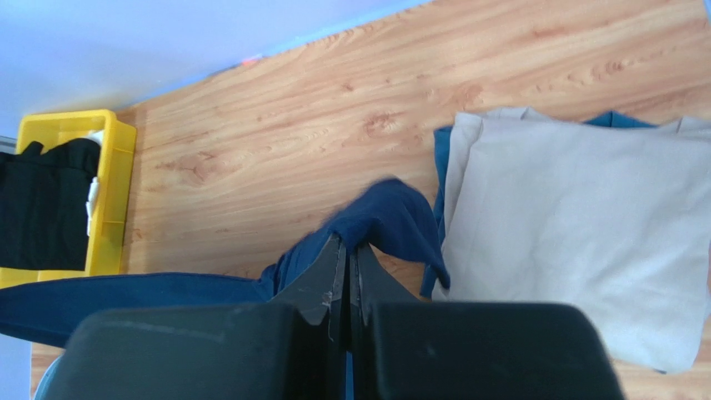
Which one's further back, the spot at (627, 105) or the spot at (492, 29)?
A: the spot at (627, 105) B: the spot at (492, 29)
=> B
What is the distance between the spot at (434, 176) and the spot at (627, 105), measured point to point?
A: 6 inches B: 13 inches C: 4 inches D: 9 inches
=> D
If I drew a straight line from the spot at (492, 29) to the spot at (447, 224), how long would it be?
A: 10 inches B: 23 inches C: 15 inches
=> A
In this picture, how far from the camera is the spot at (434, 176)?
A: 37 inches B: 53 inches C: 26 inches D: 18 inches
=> D
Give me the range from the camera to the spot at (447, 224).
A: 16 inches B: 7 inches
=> A
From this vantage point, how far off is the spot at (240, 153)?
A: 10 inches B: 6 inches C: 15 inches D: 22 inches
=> D
